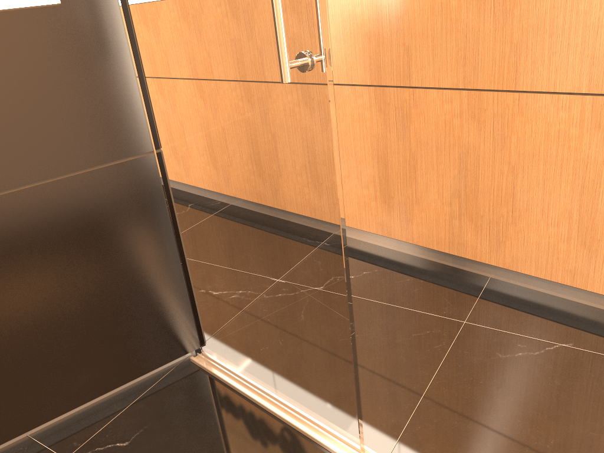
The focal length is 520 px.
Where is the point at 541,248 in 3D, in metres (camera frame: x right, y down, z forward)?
(1.06, 0.10, 2.31)

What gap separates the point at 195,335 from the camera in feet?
7.32

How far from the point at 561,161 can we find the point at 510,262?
0.55 meters

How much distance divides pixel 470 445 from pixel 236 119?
128cm

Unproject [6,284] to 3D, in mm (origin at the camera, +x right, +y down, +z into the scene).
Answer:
(-979, 192, 1731)

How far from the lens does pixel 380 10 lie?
95.3 inches

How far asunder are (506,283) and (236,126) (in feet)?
5.49

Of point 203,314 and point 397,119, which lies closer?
point 203,314

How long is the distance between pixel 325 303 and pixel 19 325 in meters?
1.07

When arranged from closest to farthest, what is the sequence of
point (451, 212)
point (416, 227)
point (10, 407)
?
1. point (10, 407)
2. point (451, 212)
3. point (416, 227)

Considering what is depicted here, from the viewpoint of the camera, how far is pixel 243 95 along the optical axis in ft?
4.72

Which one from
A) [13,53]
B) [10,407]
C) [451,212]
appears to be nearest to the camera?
[13,53]

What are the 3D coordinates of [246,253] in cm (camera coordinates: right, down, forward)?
(-18, 9, 173)

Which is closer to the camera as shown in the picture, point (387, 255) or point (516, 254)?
point (516, 254)

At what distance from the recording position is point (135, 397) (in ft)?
6.88

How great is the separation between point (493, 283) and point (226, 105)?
1687 mm

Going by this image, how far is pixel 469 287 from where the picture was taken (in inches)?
100

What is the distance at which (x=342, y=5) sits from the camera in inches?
100

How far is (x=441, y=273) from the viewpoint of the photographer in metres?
2.70

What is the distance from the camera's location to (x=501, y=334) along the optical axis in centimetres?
220

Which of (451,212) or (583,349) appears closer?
(583,349)

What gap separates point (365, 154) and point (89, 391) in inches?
68.3

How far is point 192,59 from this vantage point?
5.04ft
